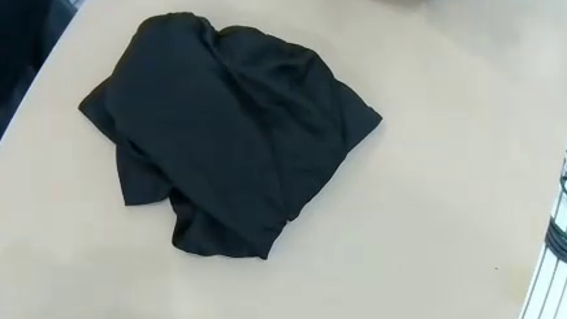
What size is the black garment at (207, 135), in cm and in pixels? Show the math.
Physical size: about 19.9 cm
Edge pixels: (152, 202), (286, 43)
Size in pixels = sqrt((286 - 152)^2 + (202 - 43)^2) = 208 px
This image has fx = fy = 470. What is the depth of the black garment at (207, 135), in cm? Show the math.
Distance = focal length * physical size / size in pixels = 470 * 19.9 / 208 = 45.0 cm
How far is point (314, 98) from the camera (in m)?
0.430
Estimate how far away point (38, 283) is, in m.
0.433
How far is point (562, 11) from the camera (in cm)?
53.5
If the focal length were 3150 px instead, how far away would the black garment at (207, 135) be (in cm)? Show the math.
Distance = focal length * physical size / size in pixels = 3150 * 19.9 / 208 = 301.4 cm
